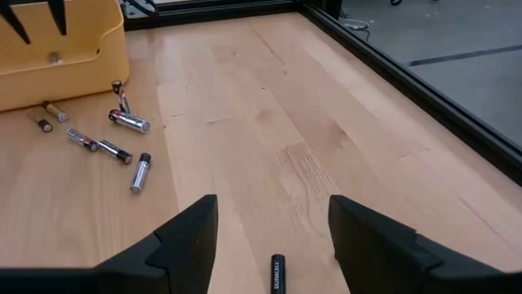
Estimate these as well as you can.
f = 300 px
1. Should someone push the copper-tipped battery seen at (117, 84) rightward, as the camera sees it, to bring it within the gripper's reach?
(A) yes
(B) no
A
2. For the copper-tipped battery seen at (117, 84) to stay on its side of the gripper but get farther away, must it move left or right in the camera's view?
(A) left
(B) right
A
